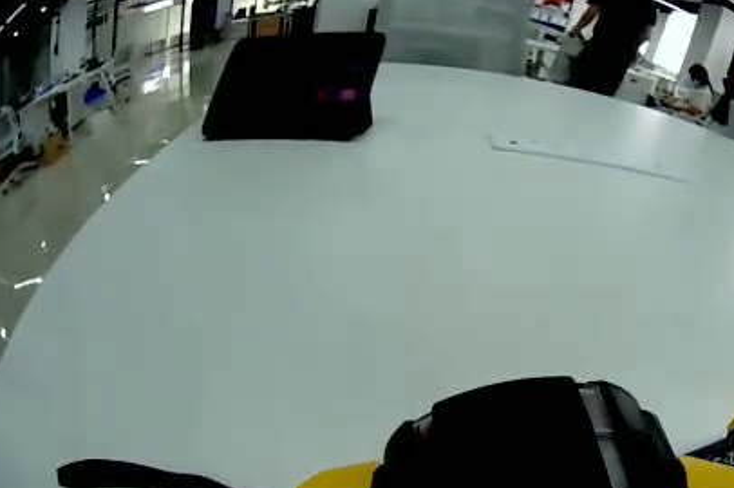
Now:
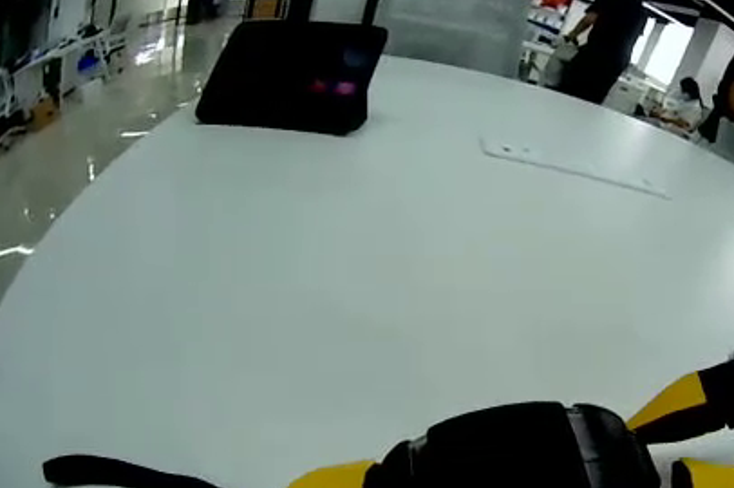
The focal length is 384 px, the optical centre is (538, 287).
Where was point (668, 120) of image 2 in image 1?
[679, 108]
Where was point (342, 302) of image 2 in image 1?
[352, 300]
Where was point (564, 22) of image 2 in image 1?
[569, 19]
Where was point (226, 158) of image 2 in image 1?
[235, 171]
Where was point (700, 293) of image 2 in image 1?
[722, 273]
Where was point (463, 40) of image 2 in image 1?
[467, 42]
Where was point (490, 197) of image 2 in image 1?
[501, 190]
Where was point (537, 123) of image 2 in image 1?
[547, 117]
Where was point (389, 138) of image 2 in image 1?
[396, 140]
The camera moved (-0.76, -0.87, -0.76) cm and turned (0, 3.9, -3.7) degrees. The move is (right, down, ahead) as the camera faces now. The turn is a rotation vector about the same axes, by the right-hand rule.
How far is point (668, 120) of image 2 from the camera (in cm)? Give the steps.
Same point in image 1: (679, 108)
Lens distortion: too large to triangulate
Estimated depth ≈ 320.8 cm
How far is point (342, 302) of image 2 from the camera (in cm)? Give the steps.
Same point in image 1: (352, 300)
Lens distortion: too large to triangulate
Estimated depth ≈ 20.8 cm
